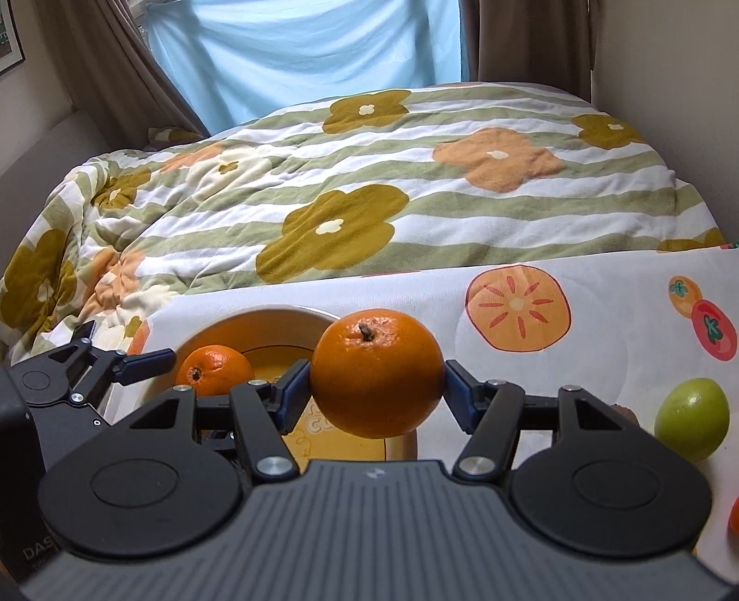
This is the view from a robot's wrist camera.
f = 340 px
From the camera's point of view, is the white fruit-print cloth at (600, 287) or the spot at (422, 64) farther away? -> the spot at (422, 64)
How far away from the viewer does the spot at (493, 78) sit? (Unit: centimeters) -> 112.1 centimeters
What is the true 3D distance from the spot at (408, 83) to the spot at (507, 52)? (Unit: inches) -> 17.6 inches
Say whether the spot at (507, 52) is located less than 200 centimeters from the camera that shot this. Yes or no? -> yes
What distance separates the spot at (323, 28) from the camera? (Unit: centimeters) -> 108.8 centimeters
